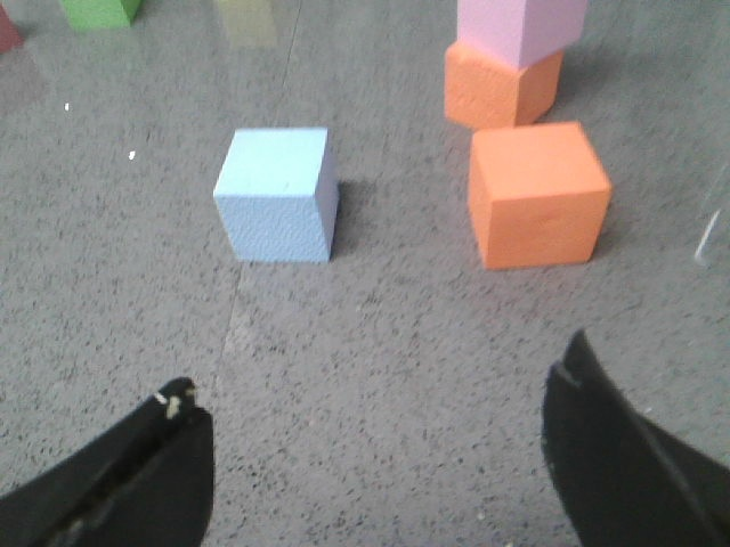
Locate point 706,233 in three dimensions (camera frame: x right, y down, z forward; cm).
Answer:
(20.9, -1.7, 34.4)

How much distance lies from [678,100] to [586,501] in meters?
0.424

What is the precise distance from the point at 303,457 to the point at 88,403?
124mm

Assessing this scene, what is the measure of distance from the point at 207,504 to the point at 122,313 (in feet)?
0.835

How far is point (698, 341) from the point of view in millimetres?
298

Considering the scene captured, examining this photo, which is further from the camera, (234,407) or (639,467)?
(234,407)

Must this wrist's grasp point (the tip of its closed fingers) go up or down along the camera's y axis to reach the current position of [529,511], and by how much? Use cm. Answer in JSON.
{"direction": "down", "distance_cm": 7.9}

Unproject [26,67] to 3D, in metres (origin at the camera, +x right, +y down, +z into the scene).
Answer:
(-0.325, -0.187, 0.550)

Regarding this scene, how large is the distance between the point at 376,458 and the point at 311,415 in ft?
0.133

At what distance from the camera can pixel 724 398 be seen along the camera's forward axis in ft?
0.907

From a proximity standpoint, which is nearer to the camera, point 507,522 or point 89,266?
point 507,522

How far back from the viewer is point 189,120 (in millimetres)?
471

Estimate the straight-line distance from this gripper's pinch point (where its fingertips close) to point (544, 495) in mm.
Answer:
175

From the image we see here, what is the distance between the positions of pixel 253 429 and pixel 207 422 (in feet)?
0.595

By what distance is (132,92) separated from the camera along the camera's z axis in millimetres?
505

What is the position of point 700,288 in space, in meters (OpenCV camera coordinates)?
(0.191, 0.016, 0.319)

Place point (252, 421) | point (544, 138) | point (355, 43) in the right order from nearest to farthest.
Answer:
point (252, 421) < point (544, 138) < point (355, 43)

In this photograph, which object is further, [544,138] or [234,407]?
[544,138]

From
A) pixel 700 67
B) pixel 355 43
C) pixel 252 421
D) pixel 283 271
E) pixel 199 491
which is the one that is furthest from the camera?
pixel 355 43

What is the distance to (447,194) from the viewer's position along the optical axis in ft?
1.268

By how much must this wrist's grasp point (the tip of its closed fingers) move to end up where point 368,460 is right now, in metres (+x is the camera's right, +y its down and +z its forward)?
(0.001, 0.065, 0.155)

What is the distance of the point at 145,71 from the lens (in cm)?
52.8

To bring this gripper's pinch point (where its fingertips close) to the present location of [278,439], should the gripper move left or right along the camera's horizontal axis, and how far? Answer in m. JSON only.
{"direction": "left", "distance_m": 0.044}

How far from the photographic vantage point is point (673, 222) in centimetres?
35.2

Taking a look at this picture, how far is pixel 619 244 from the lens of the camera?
345 millimetres

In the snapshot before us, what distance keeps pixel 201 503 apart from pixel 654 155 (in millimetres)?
386

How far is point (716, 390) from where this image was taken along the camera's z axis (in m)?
0.279
